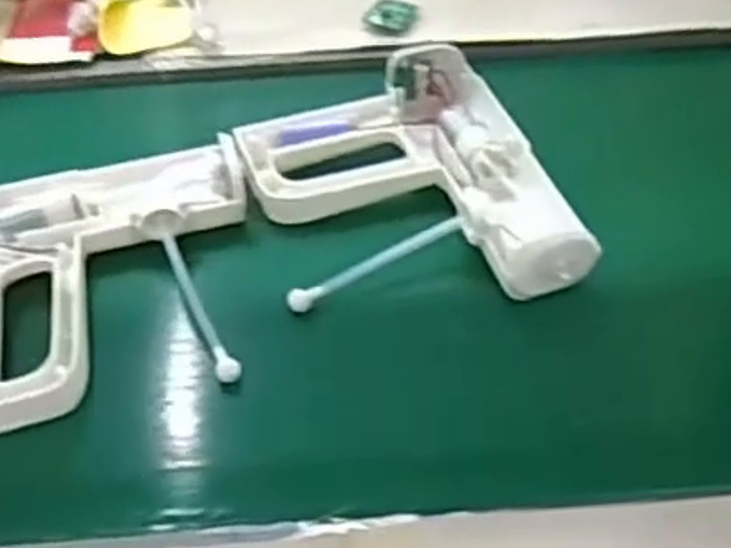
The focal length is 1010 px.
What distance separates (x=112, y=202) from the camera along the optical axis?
2.178 ft

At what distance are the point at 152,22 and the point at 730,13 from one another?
46.5cm

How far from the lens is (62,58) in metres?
0.798

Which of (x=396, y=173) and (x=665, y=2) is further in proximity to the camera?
(x=665, y=2)

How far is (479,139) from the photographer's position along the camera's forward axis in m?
0.697

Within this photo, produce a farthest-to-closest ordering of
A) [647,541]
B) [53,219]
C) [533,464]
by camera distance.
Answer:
1. [533,464]
2. [53,219]
3. [647,541]

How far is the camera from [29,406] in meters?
0.575

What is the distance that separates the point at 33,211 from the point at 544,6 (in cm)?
44.2

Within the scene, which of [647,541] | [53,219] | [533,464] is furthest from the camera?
[533,464]

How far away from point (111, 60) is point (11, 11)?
0.381 feet

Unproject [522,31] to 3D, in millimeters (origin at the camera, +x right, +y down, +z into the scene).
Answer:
(127, -196, 813)

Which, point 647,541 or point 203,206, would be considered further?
point 203,206

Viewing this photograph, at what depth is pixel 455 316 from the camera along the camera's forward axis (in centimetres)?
71.5

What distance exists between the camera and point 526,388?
2.440ft

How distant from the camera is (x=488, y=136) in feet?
2.295

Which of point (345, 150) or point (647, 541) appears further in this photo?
point (345, 150)

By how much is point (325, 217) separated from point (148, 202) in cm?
12.0

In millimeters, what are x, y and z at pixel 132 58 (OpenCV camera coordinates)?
(-186, -173, 804)

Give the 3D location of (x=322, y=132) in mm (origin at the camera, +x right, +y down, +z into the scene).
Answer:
(-31, -102, 726)

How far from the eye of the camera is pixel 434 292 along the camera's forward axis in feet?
2.308

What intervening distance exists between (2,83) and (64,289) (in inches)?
9.75

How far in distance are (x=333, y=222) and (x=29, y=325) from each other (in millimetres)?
213

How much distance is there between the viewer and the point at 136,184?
0.679m
